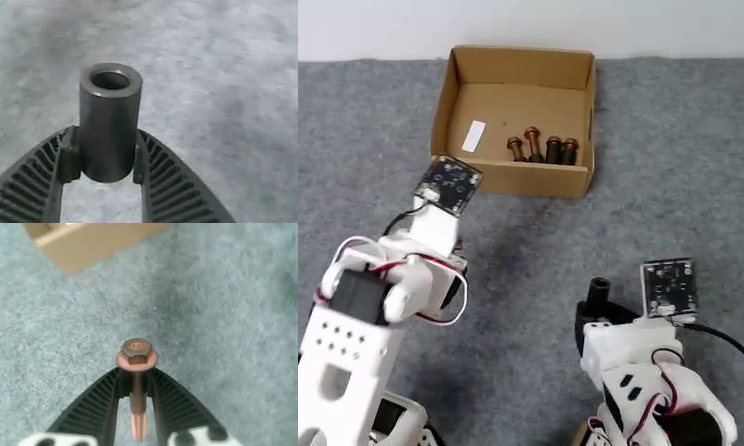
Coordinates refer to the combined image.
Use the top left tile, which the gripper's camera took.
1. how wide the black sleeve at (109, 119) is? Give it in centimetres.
approximately 1.9 centimetres
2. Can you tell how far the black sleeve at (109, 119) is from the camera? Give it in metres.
approximately 0.111 metres
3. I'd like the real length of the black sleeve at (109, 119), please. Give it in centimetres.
approximately 4.2 centimetres
